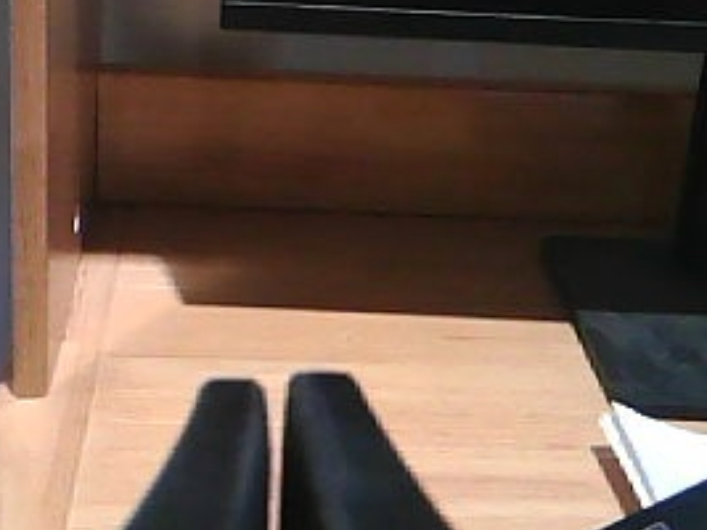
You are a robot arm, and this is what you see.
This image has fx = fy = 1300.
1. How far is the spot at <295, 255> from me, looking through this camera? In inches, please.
I'd estimate 27.6 inches.
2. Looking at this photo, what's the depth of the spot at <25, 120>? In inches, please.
Roughly 19.6 inches from the viewpoint.
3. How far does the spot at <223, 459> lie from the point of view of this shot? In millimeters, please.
Somewhere near 99 millimeters.
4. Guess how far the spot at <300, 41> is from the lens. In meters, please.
It's roughly 0.735 meters from the lens.
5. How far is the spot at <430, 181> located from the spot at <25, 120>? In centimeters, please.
Straight line: 30.9 centimeters.
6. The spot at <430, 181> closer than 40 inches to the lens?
yes
